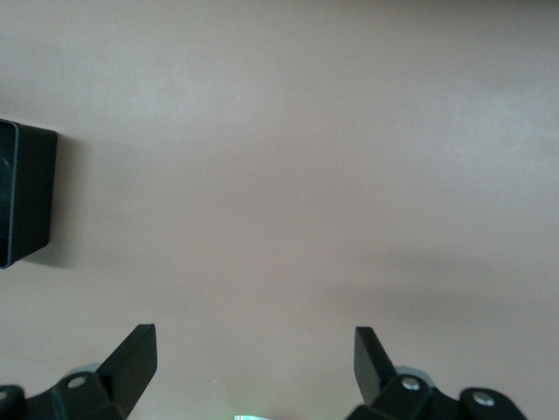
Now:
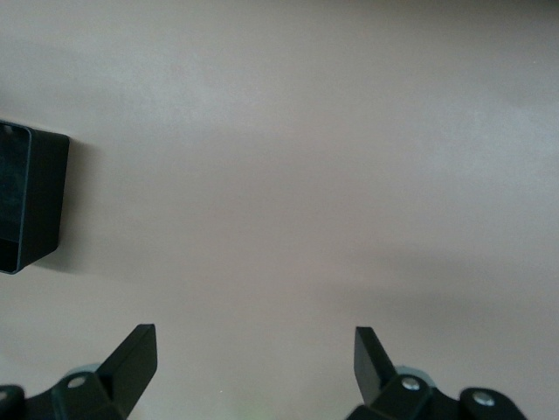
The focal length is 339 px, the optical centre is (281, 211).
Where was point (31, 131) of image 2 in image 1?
[17, 126]
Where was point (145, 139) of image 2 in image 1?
[132, 133]
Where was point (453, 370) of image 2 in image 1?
[442, 354]
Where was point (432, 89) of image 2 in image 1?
[414, 77]
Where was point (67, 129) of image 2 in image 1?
[55, 125]
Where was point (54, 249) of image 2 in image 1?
[45, 244]
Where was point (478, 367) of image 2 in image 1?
[465, 349]
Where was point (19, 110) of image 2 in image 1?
[6, 106]
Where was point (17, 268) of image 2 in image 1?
[8, 262]
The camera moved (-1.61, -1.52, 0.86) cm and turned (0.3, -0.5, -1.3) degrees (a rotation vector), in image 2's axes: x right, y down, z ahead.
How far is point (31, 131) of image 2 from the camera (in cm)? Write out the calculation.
Same point in image 1: (17, 126)
Lens distortion: small
Without the rotation = (17, 126) rotated by (-0.3, 0.5, 1.3) degrees = (24, 123)
Shift in y = 123 − 131 = -8 px, too small to triangulate
Estimated depth ≈ 50.5 cm
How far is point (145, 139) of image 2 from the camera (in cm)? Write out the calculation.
Same point in image 1: (132, 133)
Lens distortion: small
Without the rotation = (132, 133) rotated by (-0.3, 0.5, 1.3) degrees = (137, 132)
Shift in x = 137 − 145 = -8 px, too small to triangulate
Estimated depth ≈ 59.9 cm
